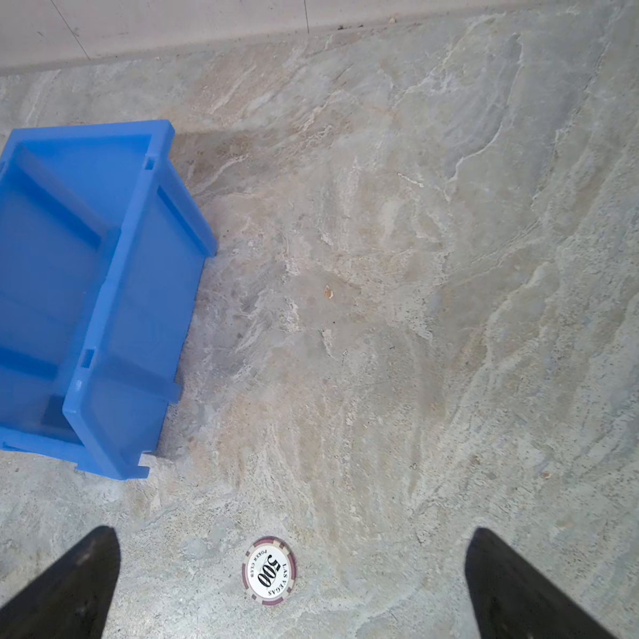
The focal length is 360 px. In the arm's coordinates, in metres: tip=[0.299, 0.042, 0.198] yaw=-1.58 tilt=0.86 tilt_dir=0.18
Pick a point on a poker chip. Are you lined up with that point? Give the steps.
Poker chip: pixel (269, 566)
Where the gripper would land if it went straight down: (347, 501)
Error right in the image ≈ -0.058 m
Error up in the image ≈ -0.041 m
Image right, in the arm's axes = (cos(yaw), sin(yaw)) = (cos(-1.58), sin(-1.58)) = (-0.009, -1.000)
Image up, in the arm's axes = (-sin(yaw), cos(yaw)) = (1.000, -0.009)
Move = error right × image right + error up × image up = -0.058 × (-0.009, -1.000) + (-0.041) × (1.000, -0.009) = (-0.040, 0.058) m
New position = tip + move = (0.299, 0.042) + (-0.040, 0.058) = (0.259, 0.100) m
Length of the move = √((-0.040)² + 0.058²) = 0.070 m
Lined up (within 0.02 m)? 0.070 ≥ 0.02, so no
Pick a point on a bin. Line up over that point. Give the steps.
Bin: pixel (42, 365)
Where the gripper would land if it went straight down: (347, 501)
Error right in the image ≈ -0.281 m
Error up in the image ≈ 0.106 m
Image right, in the arm's axes = (cos(yaw), sin(yaw)) = (cos(-1.58), sin(-1.58)) = (-0.009, -1.000)
Image up, in the arm's axes = (-sin(yaw), cos(yaw)) = (1.000, -0.009)
Move = error right × image right + error up × image up = -0.281 × (-0.009, -1.000) + 0.106 × (1.000, -0.009) = (0.109, 0.280) m
New position = tip + move = (0.299, 0.042) + (0.109, 0.280) = (0.408, 0.322) m
Length of the move = √(0.109² + 0.280²) = 0.300 m
Lined up before moving (within 0.02 m)? 0.300 ≥ 0.02, so no
